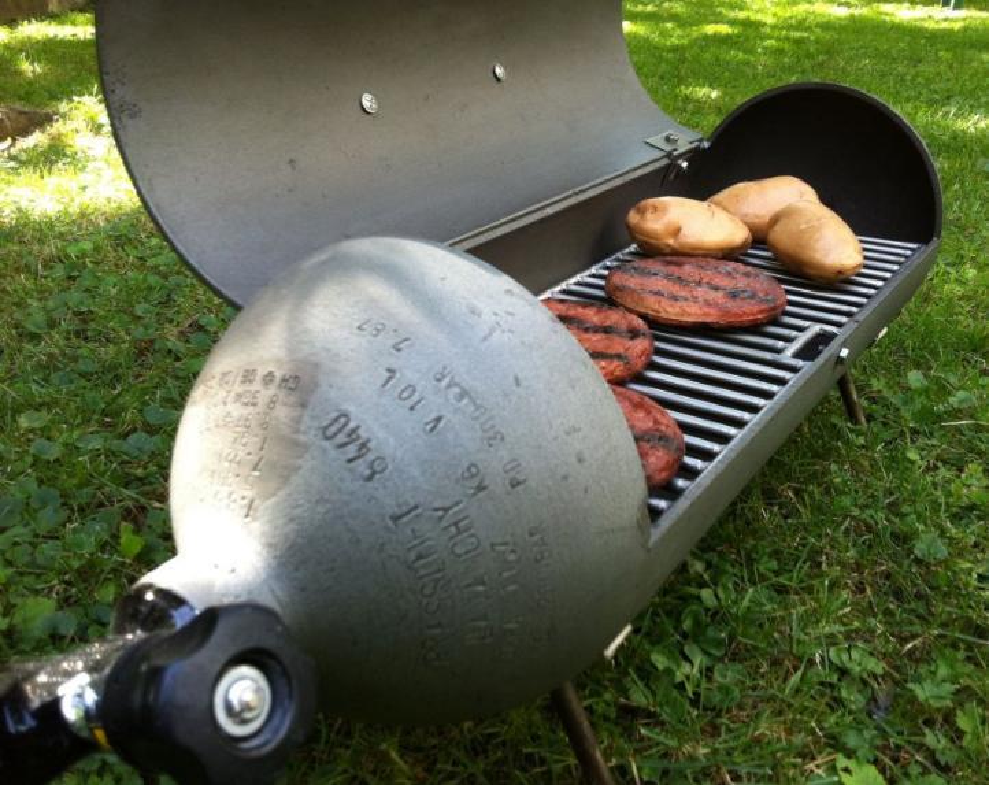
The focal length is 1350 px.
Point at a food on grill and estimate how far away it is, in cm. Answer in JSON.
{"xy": [696, 292], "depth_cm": 78.7}
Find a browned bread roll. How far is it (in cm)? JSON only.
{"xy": [686, 228], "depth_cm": 84.1}
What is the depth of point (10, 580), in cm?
72.4
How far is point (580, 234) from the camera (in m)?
0.87
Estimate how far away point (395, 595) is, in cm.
50.8
